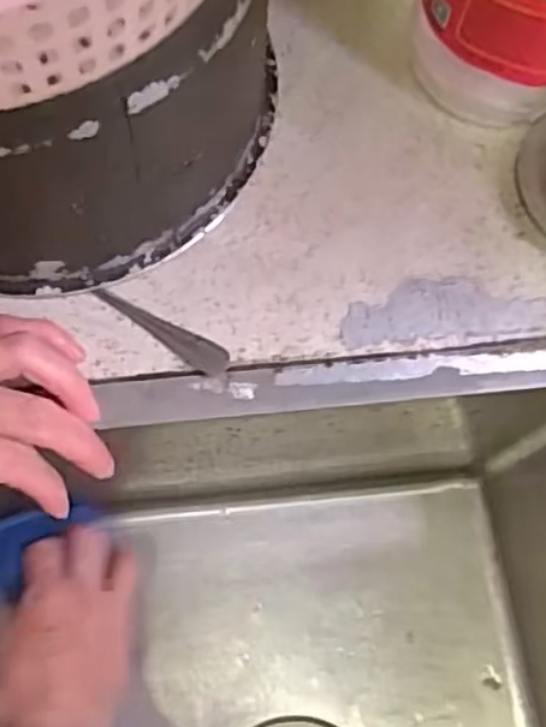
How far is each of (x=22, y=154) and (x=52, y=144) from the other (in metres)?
0.011

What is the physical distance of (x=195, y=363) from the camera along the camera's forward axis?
14.43 inches

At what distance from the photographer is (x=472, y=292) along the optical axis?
385 mm

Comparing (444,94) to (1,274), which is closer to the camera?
(1,274)

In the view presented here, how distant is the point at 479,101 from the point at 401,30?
0.183 ft

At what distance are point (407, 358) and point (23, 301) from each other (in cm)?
17.6

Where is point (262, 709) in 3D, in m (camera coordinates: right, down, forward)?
(-0.008, 0.202, 0.511)

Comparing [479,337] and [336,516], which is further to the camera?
[336,516]

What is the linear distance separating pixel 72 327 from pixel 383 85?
0.197 m

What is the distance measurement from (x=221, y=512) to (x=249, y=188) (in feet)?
0.748

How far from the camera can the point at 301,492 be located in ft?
1.751

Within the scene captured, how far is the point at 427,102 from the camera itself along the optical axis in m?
0.407

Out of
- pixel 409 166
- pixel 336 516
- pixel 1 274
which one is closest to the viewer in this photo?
pixel 1 274

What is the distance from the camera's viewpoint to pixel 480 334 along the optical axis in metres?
0.379

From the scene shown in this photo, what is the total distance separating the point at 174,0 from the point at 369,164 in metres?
0.216

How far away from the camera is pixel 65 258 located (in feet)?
1.159

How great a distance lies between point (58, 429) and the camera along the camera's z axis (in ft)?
1.094

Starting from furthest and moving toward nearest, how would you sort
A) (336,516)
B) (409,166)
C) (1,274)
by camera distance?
1. (336,516)
2. (409,166)
3. (1,274)

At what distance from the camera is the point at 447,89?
40.5 centimetres

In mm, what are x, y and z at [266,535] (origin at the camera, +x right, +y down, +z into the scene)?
(-6, 105, 534)

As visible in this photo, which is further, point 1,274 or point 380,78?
point 380,78

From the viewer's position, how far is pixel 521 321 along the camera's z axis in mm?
382

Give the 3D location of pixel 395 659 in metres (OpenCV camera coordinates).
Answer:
(0.070, 0.173, 0.520)
